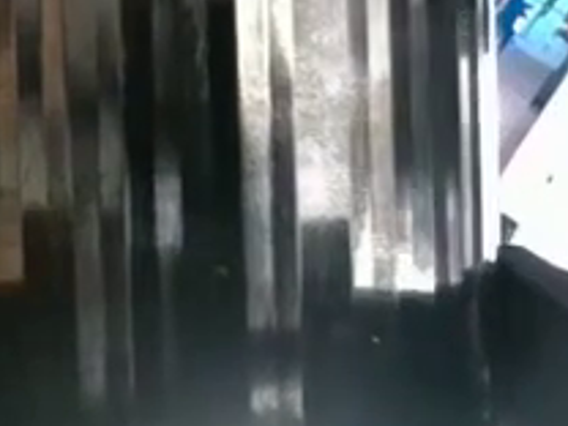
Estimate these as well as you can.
> From the camera, how far is the surface at (58, 197)? (in cm) Just the number.
8.0
> How far from the camera would you say the surface at (20, 359) is? (in cm) Just the number.
8.2
> What's the distance to the surface at (20, 386) from the camera position? (in cm) Just the number.
8.2
> How far does the camera sit from the surface at (271, 285)? (in cm) Just the number.
8.2
> Give me the depth of the surface at (282, 370). (in cm) Just the number.
8.3
> what is distance of the surface at (99, 75) to the camera
(in cm) Just the number.
7.8
> Give me the range from the camera to the surface at (296, 88). (in cm) Just the number.
8.1
> Compute the norm of the vector from the surface at (296, 88) to the surface at (20, 359). (in cm) Just the number.
3.6
